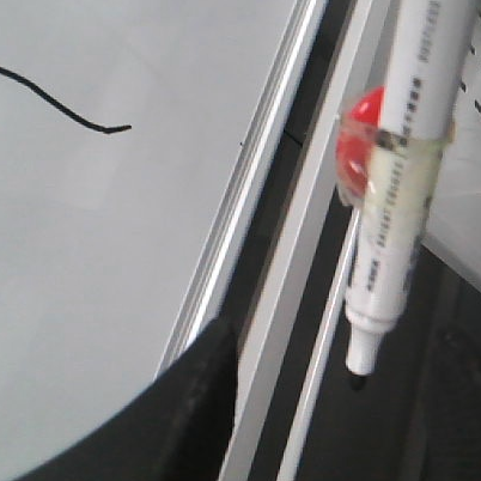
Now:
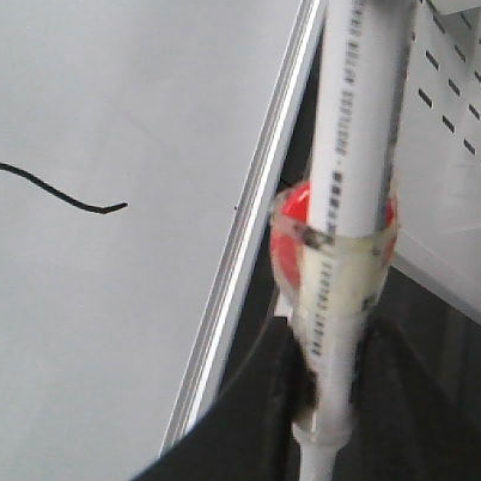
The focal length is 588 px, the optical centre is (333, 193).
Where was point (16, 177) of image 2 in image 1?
[19, 86]
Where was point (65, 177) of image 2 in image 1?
[69, 93]
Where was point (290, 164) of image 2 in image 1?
[299, 106]
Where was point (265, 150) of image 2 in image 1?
[272, 92]
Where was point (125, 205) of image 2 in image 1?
[129, 127]
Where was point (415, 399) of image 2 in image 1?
on the gripper
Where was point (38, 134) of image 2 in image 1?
[43, 45]
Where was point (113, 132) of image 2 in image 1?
[120, 51]
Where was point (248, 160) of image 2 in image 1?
[257, 97]
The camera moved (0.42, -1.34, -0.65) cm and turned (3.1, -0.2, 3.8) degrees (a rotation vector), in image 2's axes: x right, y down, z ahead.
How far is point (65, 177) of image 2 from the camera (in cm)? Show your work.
Match in image 1: (69, 93)
Lens distortion: small
Corrected for the turn = (69, 93) rotated by (-3.1, 0.2, -3.8) degrees = (68, 143)
Disparity in y = 143 − 177 = -34 px
Pixels from centre = 143 − 193 = -50 px
Depth = (focal length × move down − pixels from centre × move ahead) ÷ disparity = (588 × (-1.34) − (-50) × (-0.65)) ÷ (-34) = (-787.92 − 32.5) ÷ (-34) = -820.42 ÷ (-34) = 24.1 cm
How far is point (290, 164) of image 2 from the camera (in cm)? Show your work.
Match in image 1: (299, 106)
Lens distortion: small
Corrected for the turn = (299, 106) rotated by (-3.1, 0.2, -3.8) degrees = (297, 141)
Disparity in y = 141 − 164 = -23 px
Pixels from centre = 141 − 193 = -52 px
Depth = (focal length × move down − pixels from centre × move ahead) ÷ disparity = (588 × (-1.34) − (-52) × (-0.65)) ÷ (-23) = (-787.92 − 33.8) ÷ (-23) = -821.72 ÷ (-23) = 35.7 cm
